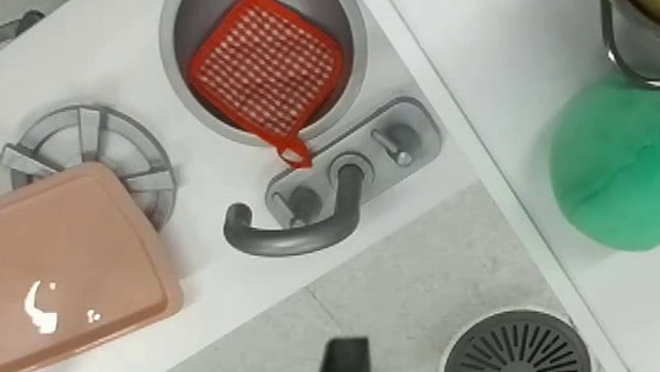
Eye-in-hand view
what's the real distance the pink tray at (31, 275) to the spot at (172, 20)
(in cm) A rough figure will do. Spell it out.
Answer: twenty-five centimetres
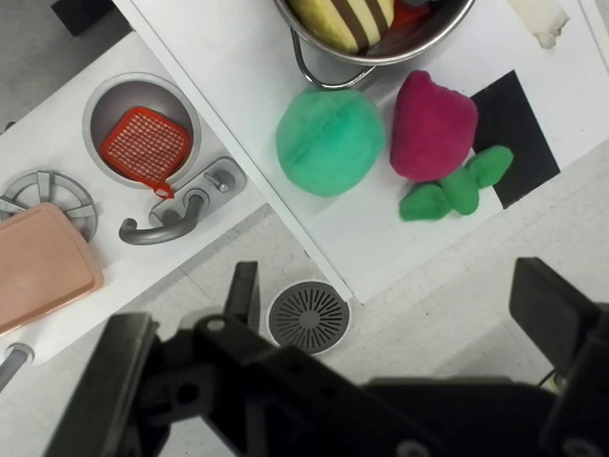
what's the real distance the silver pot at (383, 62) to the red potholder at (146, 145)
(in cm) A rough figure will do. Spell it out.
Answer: fifty-two centimetres
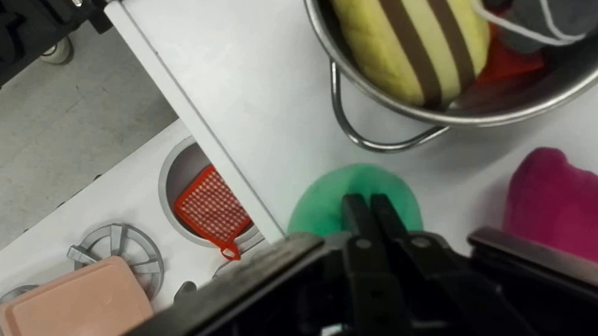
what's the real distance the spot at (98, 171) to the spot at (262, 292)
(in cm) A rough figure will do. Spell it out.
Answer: one hundred ten centimetres
